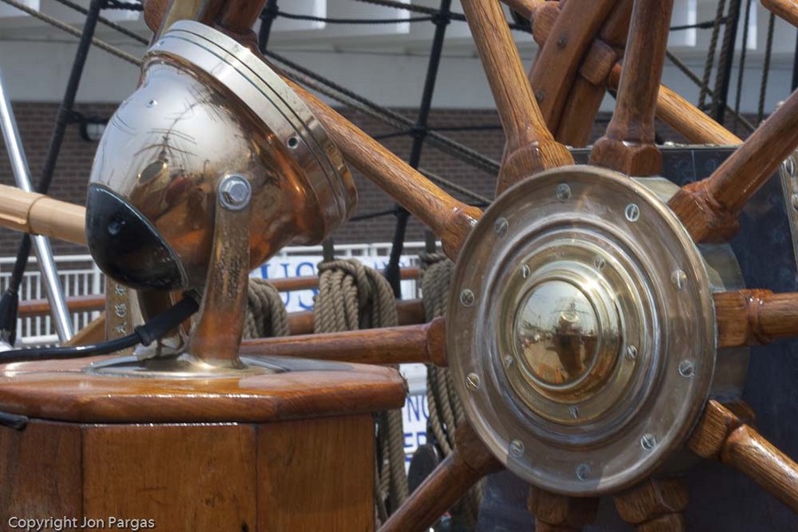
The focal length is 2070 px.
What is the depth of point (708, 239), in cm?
206.1
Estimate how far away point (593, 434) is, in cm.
207.8
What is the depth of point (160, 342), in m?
1.87
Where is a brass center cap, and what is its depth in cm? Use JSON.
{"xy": [557, 333], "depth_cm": 207.0}
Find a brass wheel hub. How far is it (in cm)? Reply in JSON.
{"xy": [588, 329], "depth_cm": 205.7}
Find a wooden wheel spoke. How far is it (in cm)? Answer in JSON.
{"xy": [360, 346], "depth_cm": 237.8}
